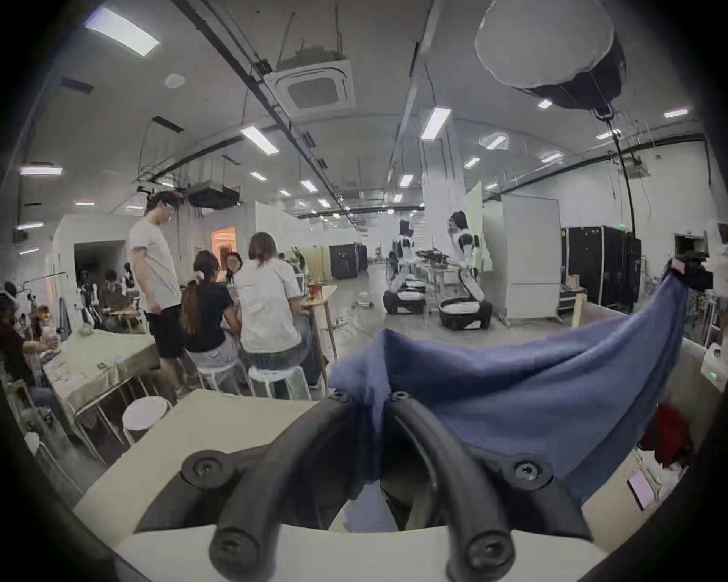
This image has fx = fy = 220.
### Which is farther away in this picture, the spot at (x=515, y=190) or the spot at (x=250, y=130)?
the spot at (x=515, y=190)

### The spot at (x=487, y=160) closer than the spot at (x=280, y=123)?
no

### what is distance between the spot at (x=283, y=154) and the spot at (x=250, y=130)
[metres]
approximately 3.23 m

### Determine whether the spot at (x=353, y=114) is positioned farther from the camera than the spot at (x=283, y=154).
no

### Tell me how far into the scene the spot at (x=336, y=204) sits, measured from the camera. [metres]
approximately 7.51 m

### Kindly provide the distance between the spot at (x=515, y=190) and the spot at (x=487, y=160). [metres]
approximately 1.47 m

